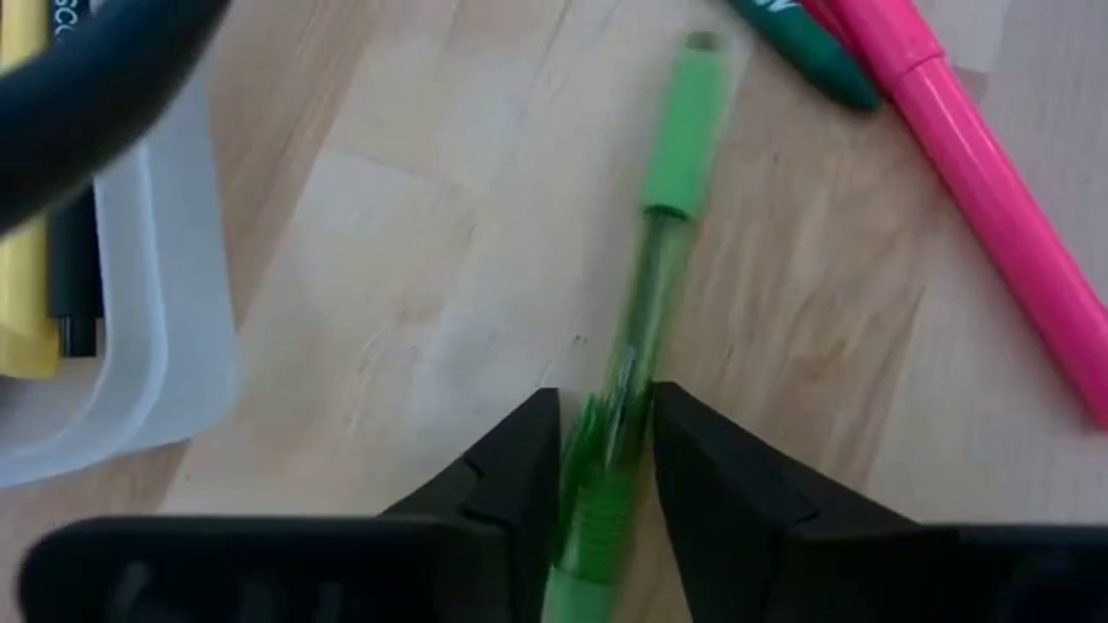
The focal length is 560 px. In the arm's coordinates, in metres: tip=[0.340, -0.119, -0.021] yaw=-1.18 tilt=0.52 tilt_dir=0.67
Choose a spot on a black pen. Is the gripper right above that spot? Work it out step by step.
Black pen: at (75, 293)
Spot straight below the gripper: (609, 415)
Error right in the picture ≈ -0.102 m
Error up in the picture ≈ 0.024 m
Picture right, in the arm's axes = (cos(yaw), sin(yaw)) = (cos(-1.18), sin(-1.18)) = (0.381, -0.925)
Picture up, in the arm's axes = (-sin(yaw), cos(yaw)) = (0.925, 0.381)
Move = error right * picture right + error up * picture up = -0.102 * (0.381, -0.925) + 0.024 * (0.925, 0.381) = (-0.017, 0.103) m
New position = tip + move = (0.340, -0.119) + (-0.017, 0.103) = (0.323, -0.016) m
Distance to move = sqrt((-0.017)^2 + 0.103^2) = 0.104 m
Lined up (within 0.02 m)? 0.104 >= 0.02, so no
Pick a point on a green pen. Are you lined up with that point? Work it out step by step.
Green pen: at (601, 457)
Spot straight below the gripper: (609, 415)
Error right in the picture ≈ 0.000 m
Error up in the picture ≈ -0.007 m
Picture right, in the arm's axes = (cos(yaw), sin(yaw)) = (cos(-1.18), sin(-1.18)) = (0.381, -0.925)
Picture up, in the arm's axes = (-sin(yaw), cos(yaw)) = (0.925, 0.381)
Move = error right * picture right + error up * picture up = 0.000 * (0.381, -0.925) + (-0.007) * (0.925, 0.381) = (-0.006, -0.003) m
New position = tip + move = (0.340, -0.119) + (-0.006, -0.003) = (0.334, -0.122) m
Distance to move = sqrt((-0.006)^2 + (-0.003)^2) = 0.007 m
Lined up (within 0.02 m)? 0.007 < 0.02, so yes
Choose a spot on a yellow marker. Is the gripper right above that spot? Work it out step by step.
Yellow marker: at (28, 327)
Spot straight below the gripper: (609, 415)
Error right in the picture ≈ -0.111 m
Error up in the picture ≈ 0.017 m
Picture right, in the arm's axes = (cos(yaw), sin(yaw)) = (cos(-1.18), sin(-1.18)) = (0.381, -0.925)
Picture up, in the arm's axes = (-sin(yaw), cos(yaw)) = (0.925, 0.381)
Move = error right * picture right + error up * picture up = -0.111 * (0.381, -0.925) + 0.017 * (0.925, 0.381) = (-0.027, 0.109) m
New position = tip + move = (0.340, -0.119) + (-0.027, 0.109) = (0.313, -0.010) m
Distance to move = sqrt((-0.027)^2 + 0.109^2) = 0.112 m
Lined up (within 0.02 m)? 0.112 >= 0.02, so no
